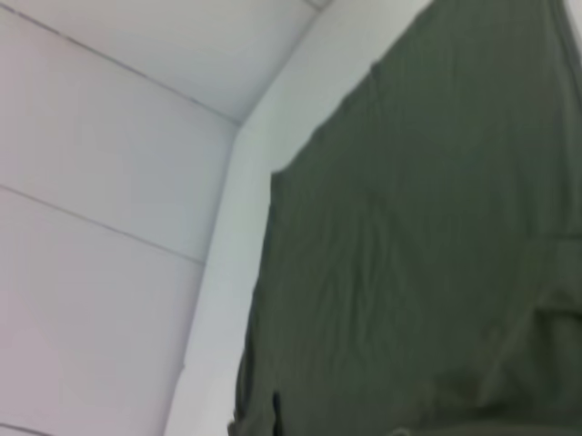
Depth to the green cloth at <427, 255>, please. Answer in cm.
about 45.7 centimetres
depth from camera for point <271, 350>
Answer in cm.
about 67.7 centimetres
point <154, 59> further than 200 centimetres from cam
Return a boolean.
false
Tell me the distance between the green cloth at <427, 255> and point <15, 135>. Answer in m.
about 0.954 metres
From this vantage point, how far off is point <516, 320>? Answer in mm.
about 347 millimetres
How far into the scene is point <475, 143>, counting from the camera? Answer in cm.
about 45.6 centimetres
